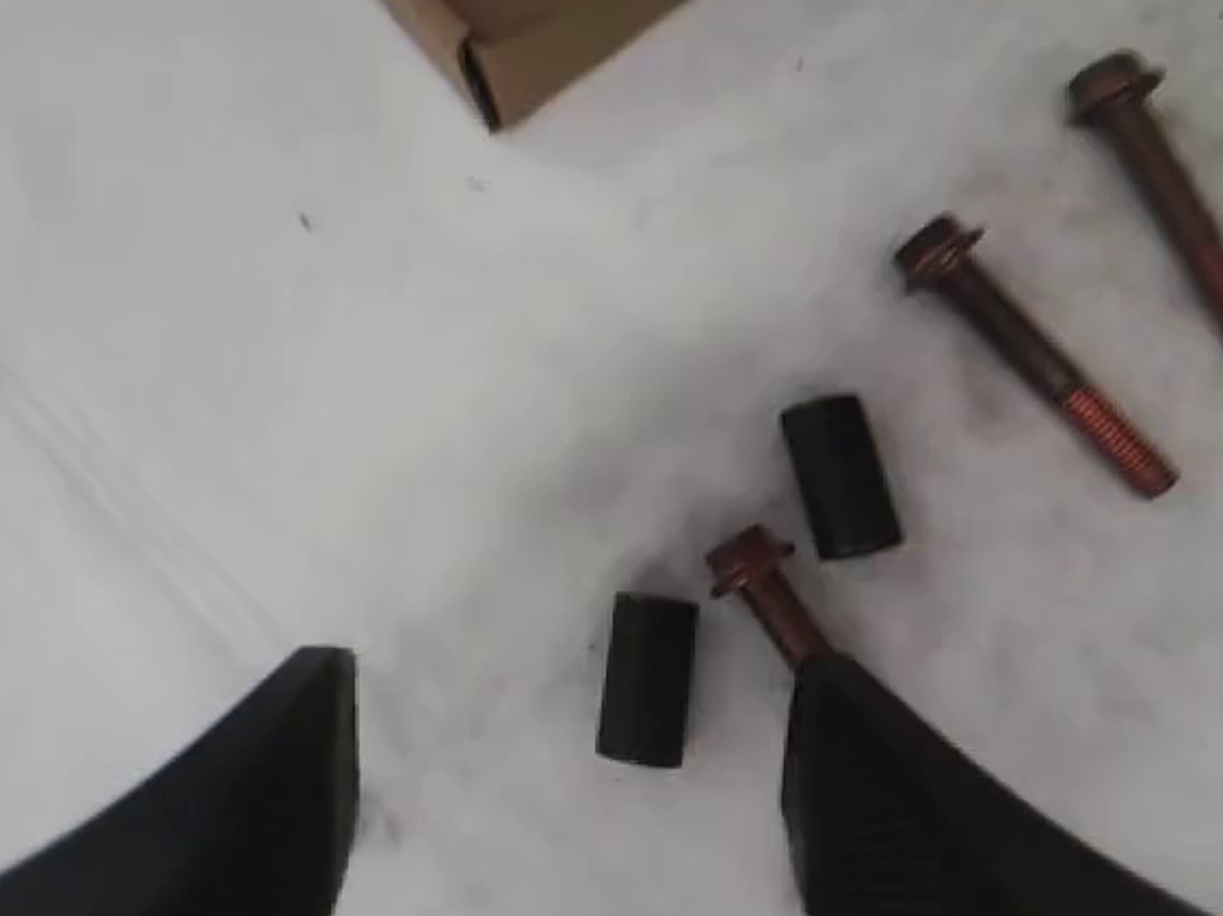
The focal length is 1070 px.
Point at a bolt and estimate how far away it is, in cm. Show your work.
Position in the image: (938, 260)
Endpoints: (918, 235), (1164, 457)
Size in the image = √((1164 - 918)² + (457 - 235)²) = 331 px
Real size ≈ 7.0 cm
Distance = focal length × real size / size in the image = 1070 × 7.0 / 331 = 22.6 cm
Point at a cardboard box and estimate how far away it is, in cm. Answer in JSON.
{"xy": [540, 44], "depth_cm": 23.9}
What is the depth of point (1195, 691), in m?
0.220
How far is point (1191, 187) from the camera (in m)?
0.237
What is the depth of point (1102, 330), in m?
0.240
